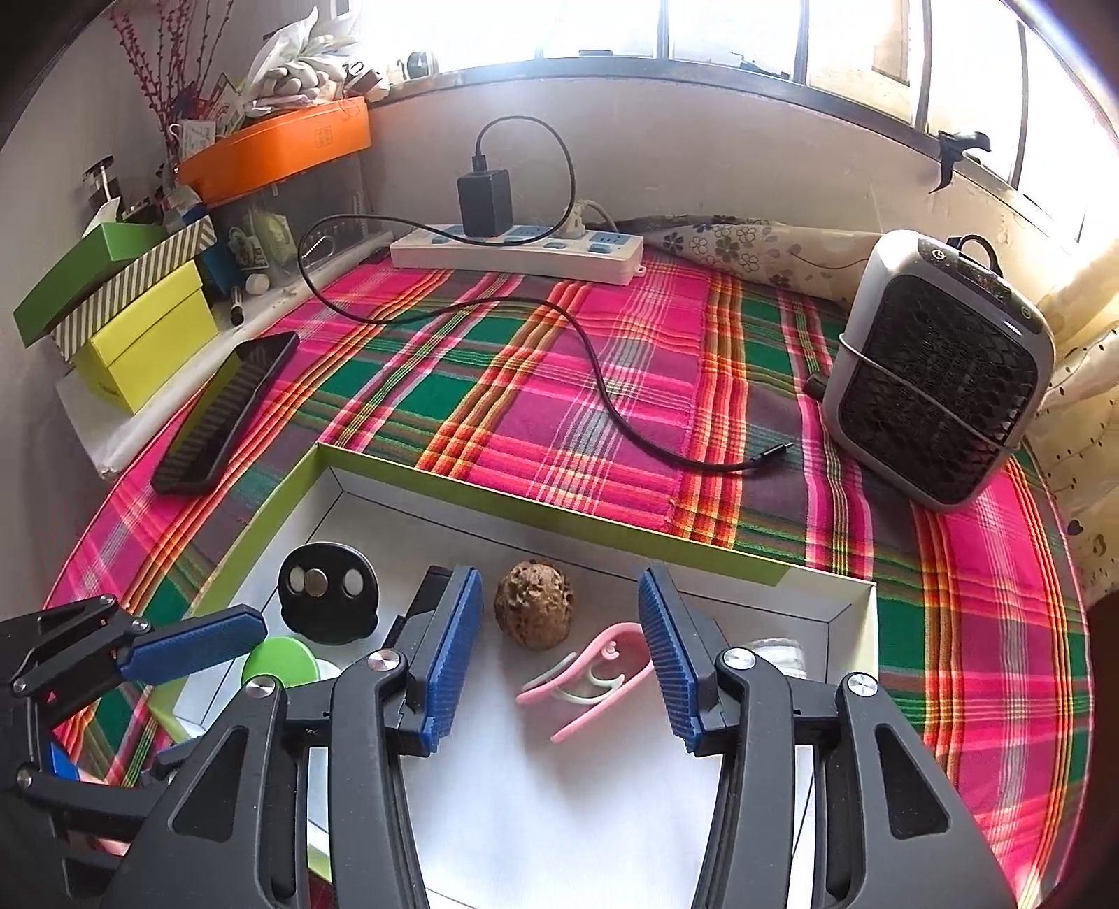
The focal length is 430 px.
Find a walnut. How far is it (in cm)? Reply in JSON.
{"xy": [533, 594], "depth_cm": 13.5}
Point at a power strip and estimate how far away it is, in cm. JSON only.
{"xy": [603, 256], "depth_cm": 33.1}
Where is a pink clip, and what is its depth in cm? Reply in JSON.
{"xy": [619, 645], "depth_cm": 13.4}
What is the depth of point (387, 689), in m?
0.070
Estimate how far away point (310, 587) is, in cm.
13.9
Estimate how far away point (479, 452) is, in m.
0.215
